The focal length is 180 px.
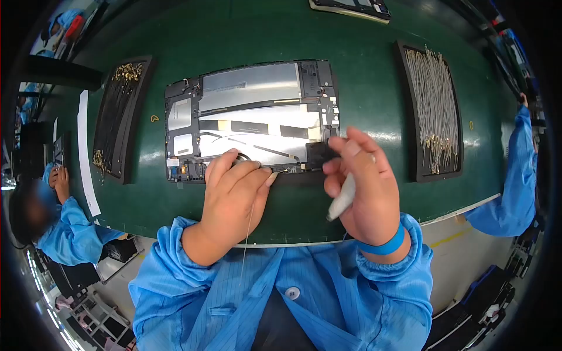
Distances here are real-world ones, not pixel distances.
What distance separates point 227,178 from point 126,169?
0.228 metres

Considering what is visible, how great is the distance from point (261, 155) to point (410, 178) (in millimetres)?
245

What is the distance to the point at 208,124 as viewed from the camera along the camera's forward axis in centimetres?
21.8

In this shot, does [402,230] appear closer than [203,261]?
Yes

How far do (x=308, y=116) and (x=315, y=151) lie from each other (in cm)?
4.5

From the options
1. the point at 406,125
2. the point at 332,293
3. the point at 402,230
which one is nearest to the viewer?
the point at 402,230

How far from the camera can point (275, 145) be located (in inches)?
8.63

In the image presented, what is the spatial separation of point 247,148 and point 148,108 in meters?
0.208

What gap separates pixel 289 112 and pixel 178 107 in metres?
0.156

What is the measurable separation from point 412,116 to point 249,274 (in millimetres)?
332

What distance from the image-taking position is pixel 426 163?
227mm

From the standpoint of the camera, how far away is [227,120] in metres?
0.215

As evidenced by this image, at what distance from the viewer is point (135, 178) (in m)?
0.259

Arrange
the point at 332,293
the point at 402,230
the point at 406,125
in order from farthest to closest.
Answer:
the point at 406,125, the point at 332,293, the point at 402,230

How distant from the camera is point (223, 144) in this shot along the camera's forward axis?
222mm

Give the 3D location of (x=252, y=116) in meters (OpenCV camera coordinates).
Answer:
(-0.031, -0.071, 0.214)

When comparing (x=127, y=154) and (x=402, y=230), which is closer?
(x=402, y=230)

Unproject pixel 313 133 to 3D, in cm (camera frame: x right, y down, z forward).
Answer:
(4.4, -5.0, 21.5)

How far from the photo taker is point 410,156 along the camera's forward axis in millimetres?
235

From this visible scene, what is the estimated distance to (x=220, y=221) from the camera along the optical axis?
0.185 metres

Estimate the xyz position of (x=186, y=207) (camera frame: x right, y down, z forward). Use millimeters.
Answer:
(-146, 53, 261)

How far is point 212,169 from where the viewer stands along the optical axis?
0.645 ft
